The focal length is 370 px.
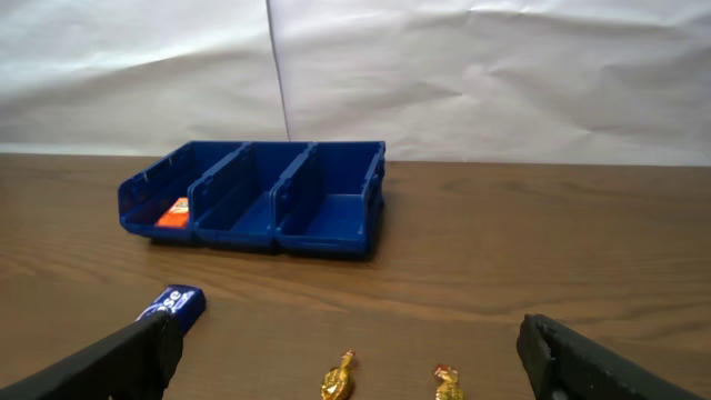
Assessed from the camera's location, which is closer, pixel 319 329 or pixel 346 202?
pixel 319 329

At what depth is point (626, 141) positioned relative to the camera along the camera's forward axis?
0.526 metres

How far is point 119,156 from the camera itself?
750 mm

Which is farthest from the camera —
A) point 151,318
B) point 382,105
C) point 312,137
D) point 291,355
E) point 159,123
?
point 159,123

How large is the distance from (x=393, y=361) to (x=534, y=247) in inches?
8.32

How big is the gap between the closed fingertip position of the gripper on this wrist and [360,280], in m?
0.271

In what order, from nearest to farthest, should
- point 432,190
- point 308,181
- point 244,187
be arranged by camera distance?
point 308,181 < point 244,187 < point 432,190

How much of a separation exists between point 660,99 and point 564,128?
12.0 cm

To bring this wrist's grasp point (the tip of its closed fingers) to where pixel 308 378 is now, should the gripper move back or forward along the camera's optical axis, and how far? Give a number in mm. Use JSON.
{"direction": "forward", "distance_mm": 175}

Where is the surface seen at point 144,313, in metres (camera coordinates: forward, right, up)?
(0.318, -0.183, -0.097)

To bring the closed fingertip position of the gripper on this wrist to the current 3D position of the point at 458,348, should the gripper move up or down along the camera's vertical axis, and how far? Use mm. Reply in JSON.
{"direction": "down", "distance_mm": 84}

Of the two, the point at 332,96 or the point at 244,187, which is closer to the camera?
the point at 244,187

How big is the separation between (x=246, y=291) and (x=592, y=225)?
1.296ft

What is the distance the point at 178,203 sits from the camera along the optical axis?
46.4 centimetres

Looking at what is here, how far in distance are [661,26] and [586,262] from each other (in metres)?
0.331

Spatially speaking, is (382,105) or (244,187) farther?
(382,105)

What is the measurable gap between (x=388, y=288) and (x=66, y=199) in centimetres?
56.1

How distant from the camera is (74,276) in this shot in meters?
0.405

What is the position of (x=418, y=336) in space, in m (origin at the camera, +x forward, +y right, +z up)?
(0.301, 0.054, -0.110)

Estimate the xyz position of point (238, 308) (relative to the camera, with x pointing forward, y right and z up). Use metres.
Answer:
(0.344, -0.109, -0.099)

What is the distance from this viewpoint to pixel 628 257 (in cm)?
36.6

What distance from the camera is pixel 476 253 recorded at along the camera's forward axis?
1.275 ft

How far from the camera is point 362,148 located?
46.9cm

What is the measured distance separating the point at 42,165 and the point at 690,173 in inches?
44.81

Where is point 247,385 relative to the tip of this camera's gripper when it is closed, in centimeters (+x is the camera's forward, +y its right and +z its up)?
(17.3, -8.0, -10.6)

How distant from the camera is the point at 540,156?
550 millimetres

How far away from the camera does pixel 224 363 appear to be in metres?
0.291
